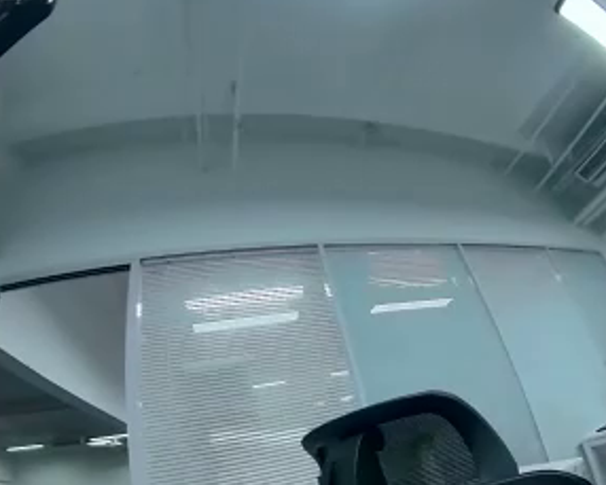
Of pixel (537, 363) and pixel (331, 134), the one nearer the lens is pixel (537, 363).
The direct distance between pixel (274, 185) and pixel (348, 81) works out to 0.89 m.
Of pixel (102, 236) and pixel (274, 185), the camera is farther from pixel (274, 185).
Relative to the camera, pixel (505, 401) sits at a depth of 1.46 m.
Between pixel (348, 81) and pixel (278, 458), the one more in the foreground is pixel (278, 458).
